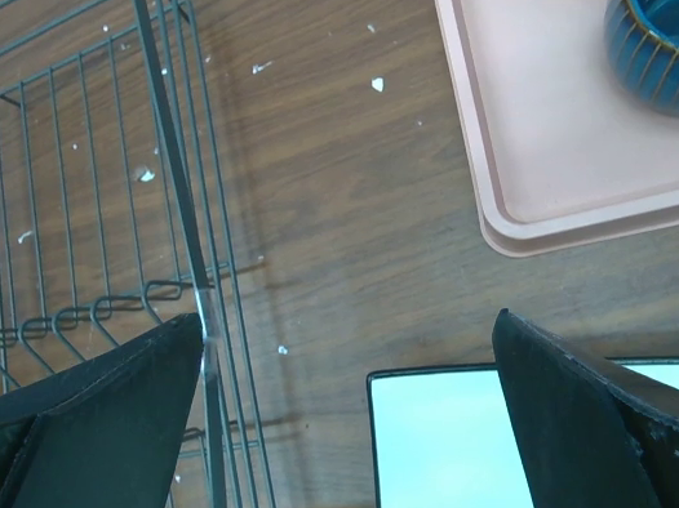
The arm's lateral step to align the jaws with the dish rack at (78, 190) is 214 mm left.
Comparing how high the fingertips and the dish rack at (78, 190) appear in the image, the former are lower.
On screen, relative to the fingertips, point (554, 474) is lower.
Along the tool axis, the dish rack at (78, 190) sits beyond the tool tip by 213 mm.
